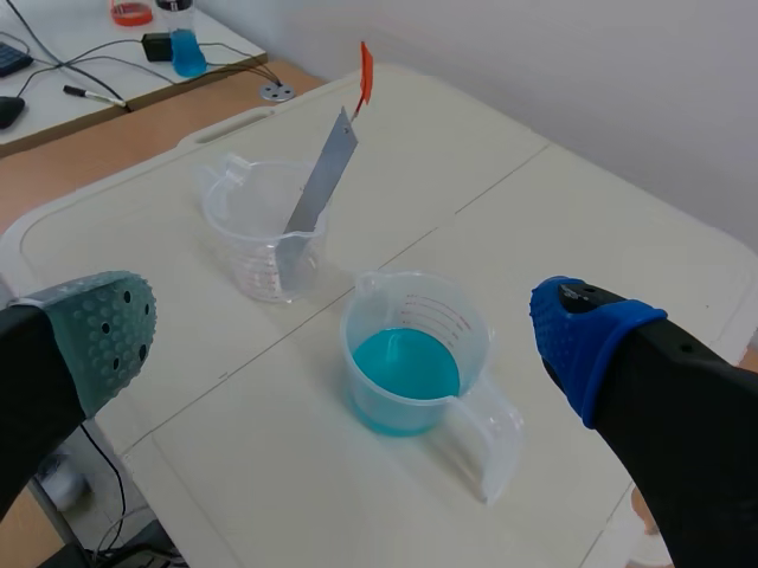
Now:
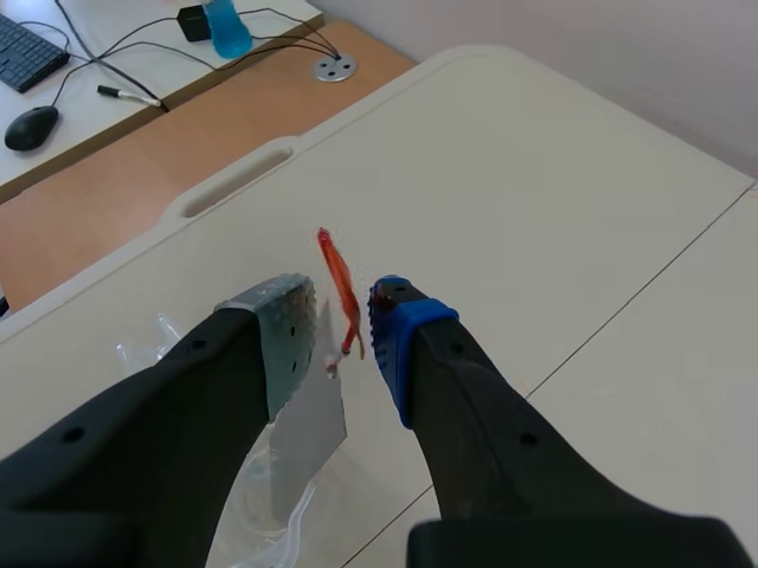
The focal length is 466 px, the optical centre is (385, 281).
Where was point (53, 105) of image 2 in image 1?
[19, 97]
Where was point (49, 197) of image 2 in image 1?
[18, 168]
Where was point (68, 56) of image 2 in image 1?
[31, 59]
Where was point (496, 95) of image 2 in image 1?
[407, 92]
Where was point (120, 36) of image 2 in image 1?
[84, 49]
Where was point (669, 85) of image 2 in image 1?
[515, 107]
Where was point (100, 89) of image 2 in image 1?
[66, 88]
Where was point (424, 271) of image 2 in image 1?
[365, 178]
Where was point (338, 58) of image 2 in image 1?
[280, 85]
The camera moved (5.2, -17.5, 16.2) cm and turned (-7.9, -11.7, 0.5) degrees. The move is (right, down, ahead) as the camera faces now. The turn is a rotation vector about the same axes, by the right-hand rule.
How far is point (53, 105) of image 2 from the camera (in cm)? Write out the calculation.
In image 1: (19, 97)
Lens distortion: small
Without the rotation = (19, 97) rotated by (7.9, 11.7, -0.5) degrees = (135, 50)
Parallax in x = 135 - 53 = 82 px
Pixels from centre = 135 - 385 = -250 px
Depth = (focal length × move right - pixels from centre × move ahead) / parallax = (466 × 5.2 - (-250) × 16.2) / 82 = (2423.2 - (-4050)) / 82 = 6473.2 / 82 = 78.9 cm
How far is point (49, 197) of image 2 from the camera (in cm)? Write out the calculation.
In image 1: (18, 168)
Lens distortion: too large to triangulate
Depth by eye ≈ 70.2 cm
